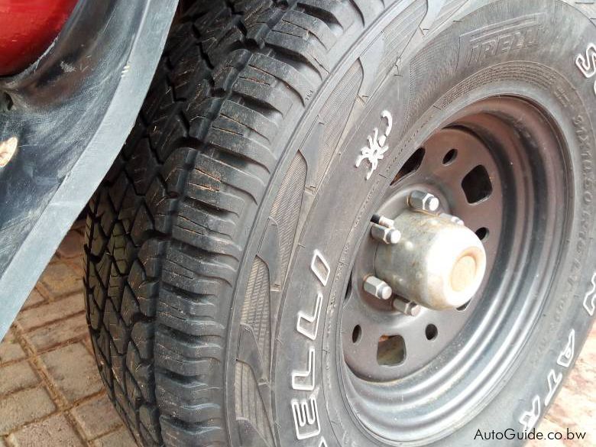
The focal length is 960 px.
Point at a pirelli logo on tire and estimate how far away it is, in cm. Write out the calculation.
Location: (500, 39)
Endpoints: (459, 53), (543, 24)
Size in the image = √((543 - 459)² + (53 - 24)²) = 89 px
Real size ≈ 8.7 cm
Depth = focal length × real size / size in the image = 960 × 8.7 / 89 = 93.8 cm
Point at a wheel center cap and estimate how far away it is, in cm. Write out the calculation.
Location: (432, 260)
Endpoints: (379, 244), (483, 276)
Size in the image = √((483 - 379)² + (276 - 244)²) = 109 px
Real size ≈ 11.3 cm
Depth = focal length × real size / size in the image = 960 × 11.3 / 109 = 99.5 cm
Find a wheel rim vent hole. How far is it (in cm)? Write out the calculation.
Location: (477, 185)
Endpoints: (473, 202), (481, 164)
Size in the image = √((481 - 473)² + (202 - 164)²) = 39 px
Real size ≈ 4.7 cm
Depth = focal length × real size / size in the image = 960 × 4.7 / 39 = 115.7 cm
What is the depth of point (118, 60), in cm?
76.0
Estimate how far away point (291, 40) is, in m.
0.822
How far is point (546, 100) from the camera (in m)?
1.046
